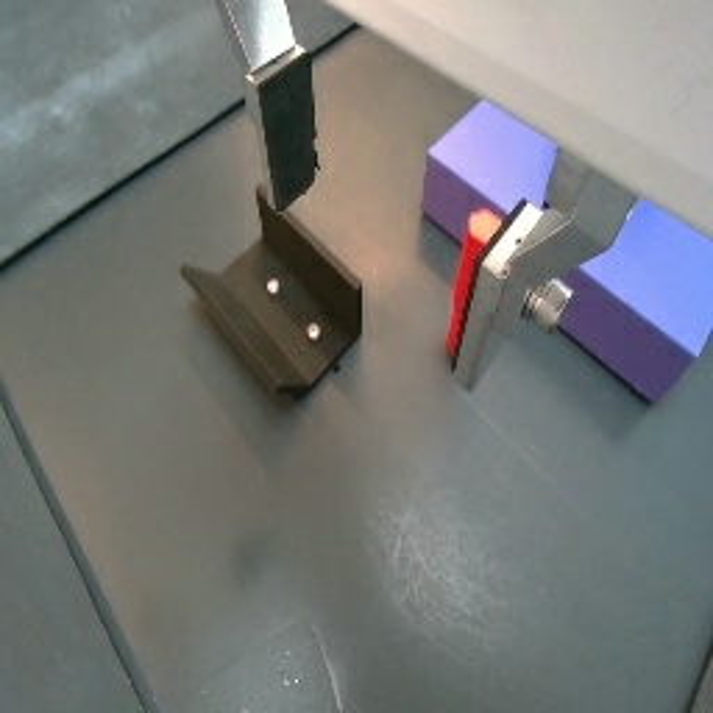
Behind point (160, 633), at a greater camera distance, sits point (101, 65), by 15.5 cm.
The distance from the camera to point (486, 419) comes out to 32.4 cm.
Measured point to point, point (346, 327) and point (486, 419) are 12.0 cm apart.
Along the camera's viewing axis, point (346, 327) is 35.3 cm out.
